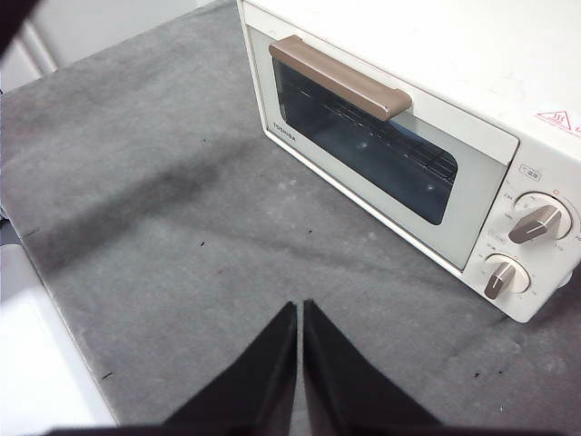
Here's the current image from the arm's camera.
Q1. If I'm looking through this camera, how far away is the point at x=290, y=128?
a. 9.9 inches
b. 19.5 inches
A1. b

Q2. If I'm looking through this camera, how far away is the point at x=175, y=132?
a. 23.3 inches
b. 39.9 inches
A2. a

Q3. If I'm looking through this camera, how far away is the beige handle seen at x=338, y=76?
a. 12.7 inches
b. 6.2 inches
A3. a

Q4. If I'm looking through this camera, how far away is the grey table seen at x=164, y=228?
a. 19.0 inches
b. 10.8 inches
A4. a

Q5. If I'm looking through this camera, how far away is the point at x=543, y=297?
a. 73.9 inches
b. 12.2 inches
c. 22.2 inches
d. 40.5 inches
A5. b

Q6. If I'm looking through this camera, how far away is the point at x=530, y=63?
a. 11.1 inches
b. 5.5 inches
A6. a

